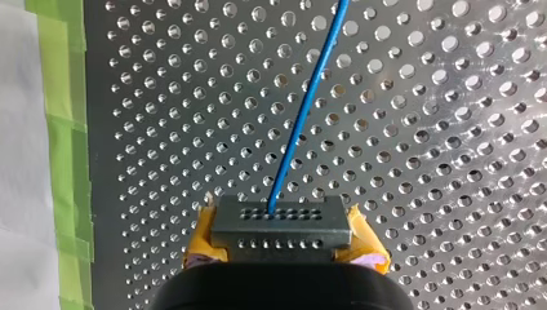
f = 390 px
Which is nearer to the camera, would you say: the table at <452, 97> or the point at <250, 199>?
The table at <452, 97>

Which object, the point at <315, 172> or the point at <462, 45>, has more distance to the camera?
The point at <315, 172>

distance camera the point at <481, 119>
About 24.8 cm

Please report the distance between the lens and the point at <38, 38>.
About 30.3 cm

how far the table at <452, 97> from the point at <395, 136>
About 4.2 cm

